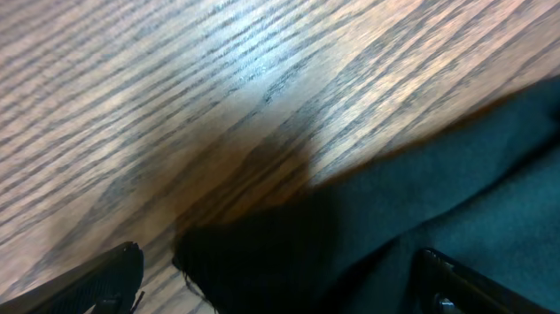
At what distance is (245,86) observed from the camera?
108mm

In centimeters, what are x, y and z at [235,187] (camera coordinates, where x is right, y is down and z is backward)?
(-1.7, 1.2, -11.2)

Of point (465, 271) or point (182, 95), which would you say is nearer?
point (465, 271)

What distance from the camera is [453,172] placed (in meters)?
0.113

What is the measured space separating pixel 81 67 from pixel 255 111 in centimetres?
6.4

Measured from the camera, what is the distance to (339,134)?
114 mm

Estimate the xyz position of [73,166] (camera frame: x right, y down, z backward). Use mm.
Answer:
(-76, 4, -105)

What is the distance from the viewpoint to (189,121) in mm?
107

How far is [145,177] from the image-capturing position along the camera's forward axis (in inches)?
4.24

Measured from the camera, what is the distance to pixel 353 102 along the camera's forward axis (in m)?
0.113

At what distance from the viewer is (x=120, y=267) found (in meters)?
0.082

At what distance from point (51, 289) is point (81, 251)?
0.175 feet

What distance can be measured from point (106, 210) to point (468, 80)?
152 millimetres

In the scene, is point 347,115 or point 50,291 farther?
point 347,115

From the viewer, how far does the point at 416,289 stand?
9.7 cm

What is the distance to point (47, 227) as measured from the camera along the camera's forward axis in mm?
106

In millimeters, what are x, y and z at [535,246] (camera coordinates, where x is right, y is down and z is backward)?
(102, 36, -113)

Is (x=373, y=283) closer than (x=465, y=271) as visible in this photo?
No

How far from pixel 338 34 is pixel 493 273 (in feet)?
0.370

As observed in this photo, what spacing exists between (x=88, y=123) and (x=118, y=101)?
0.044 ft
